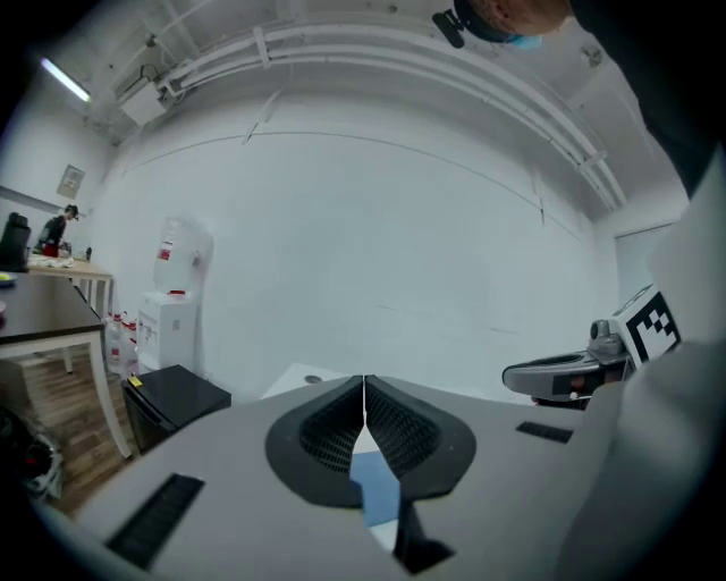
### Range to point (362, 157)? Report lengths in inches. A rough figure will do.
~37 inches

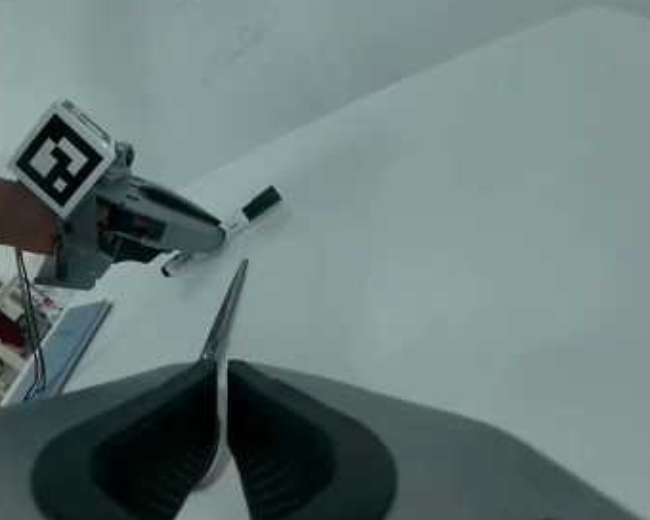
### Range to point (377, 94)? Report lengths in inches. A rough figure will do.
~14 inches

